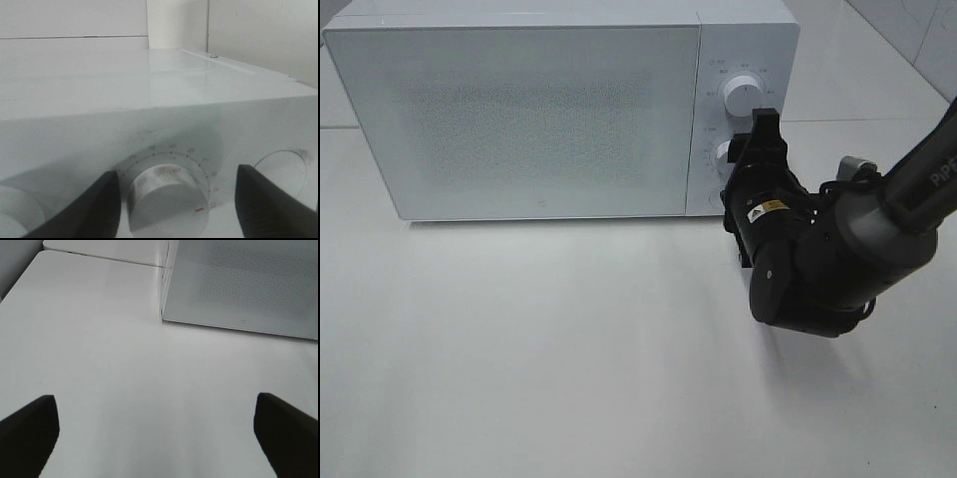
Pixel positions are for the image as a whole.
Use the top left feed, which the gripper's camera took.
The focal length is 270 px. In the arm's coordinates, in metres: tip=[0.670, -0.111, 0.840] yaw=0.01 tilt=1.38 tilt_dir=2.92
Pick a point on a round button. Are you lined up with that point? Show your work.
Round button: at (280, 171)
Where the gripper would land if lowered vertically: (171, 187)
Gap right in the image ~ -0.005 m (as if seen from straight overhead; perspective puts the point's pixel right of the landing spot)
Gap up in the image ~ 0.002 m
Image right, in the arm's axes = (cos(yaw), sin(yaw)) = (cos(0.01), sin(0.01)) = (1.000, 0.010)
Image up, in the arm's axes = (-sin(yaw), cos(yaw)) = (-0.010, 1.000)
Move = gap right * image right + gap up * image up = -0.005 * (1.000, 0.010) + 0.002 * (-0.010, 1.000) = (-0.005, 0.002) m
Goal = tip + move = (0.670, -0.111) + (-0.005, 0.002) = (0.665, -0.109) m
Distance to move = sqrt((-0.005)**2 + 0.002**2) = 0.005 m
Lined up (within 0.02 m)? 0.005 < 0.02, so yes
